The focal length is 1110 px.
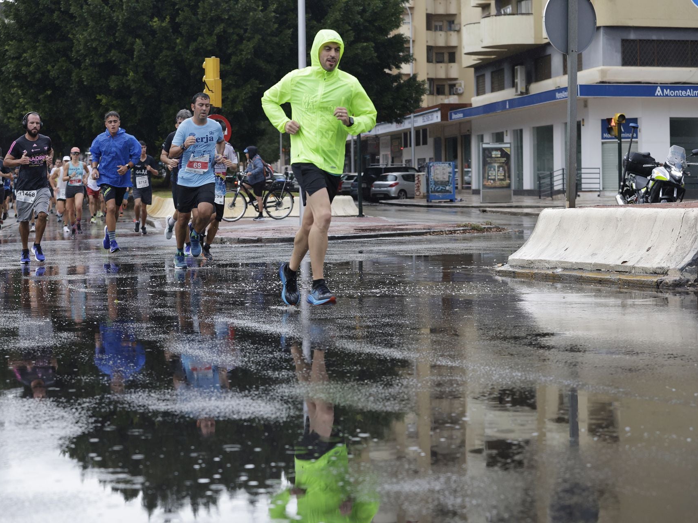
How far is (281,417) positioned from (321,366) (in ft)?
4.04

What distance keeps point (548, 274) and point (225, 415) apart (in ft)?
21.6

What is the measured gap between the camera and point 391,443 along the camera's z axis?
405cm

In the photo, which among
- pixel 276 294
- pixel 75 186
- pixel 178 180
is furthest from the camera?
pixel 75 186

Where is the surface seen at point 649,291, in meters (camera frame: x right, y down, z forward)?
(2.51, 0.25, 9.28)

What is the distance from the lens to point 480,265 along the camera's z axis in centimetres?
1245

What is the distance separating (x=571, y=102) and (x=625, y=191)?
872 centimetres

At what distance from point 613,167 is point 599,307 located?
38.0m

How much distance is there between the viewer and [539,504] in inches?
128

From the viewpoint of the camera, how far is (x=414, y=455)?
3.86 meters

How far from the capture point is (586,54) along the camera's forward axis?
45.1 meters

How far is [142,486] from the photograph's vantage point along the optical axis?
3.53 metres

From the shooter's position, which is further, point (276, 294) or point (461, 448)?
point (276, 294)

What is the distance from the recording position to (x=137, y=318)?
7984mm

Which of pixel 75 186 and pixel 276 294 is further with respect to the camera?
pixel 75 186

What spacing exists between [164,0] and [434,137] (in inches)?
1183

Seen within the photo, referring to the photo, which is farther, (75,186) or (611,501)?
(75,186)

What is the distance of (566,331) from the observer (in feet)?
22.5

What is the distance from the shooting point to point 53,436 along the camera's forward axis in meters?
4.24

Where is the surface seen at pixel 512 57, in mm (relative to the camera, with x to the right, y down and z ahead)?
(7689, -9583, 52229)

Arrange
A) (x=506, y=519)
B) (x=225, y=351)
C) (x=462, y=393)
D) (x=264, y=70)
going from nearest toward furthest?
(x=506, y=519) < (x=462, y=393) < (x=225, y=351) < (x=264, y=70)

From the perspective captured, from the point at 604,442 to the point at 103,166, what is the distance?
12316mm

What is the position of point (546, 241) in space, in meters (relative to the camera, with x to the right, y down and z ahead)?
(2.03, -0.21, 11.46)
